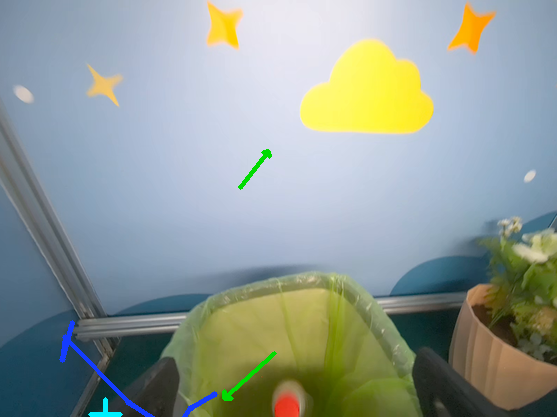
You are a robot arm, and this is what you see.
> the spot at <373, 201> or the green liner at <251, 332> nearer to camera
The green liner at <251, 332>.
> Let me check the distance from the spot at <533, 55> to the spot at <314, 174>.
~39.6 cm.
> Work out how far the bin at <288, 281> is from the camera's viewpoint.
~33.6 cm.
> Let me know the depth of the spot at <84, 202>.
~44.1 cm.
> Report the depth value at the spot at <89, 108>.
~37.7 cm.
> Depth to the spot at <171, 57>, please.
~35.6 cm.
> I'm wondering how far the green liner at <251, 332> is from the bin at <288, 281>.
~9.3 cm.
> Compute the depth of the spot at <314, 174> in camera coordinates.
~45.0 cm.
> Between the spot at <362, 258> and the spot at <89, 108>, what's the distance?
~57.6 cm.
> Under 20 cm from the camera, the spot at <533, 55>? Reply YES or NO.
NO.
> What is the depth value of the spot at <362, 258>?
~55.5 cm.
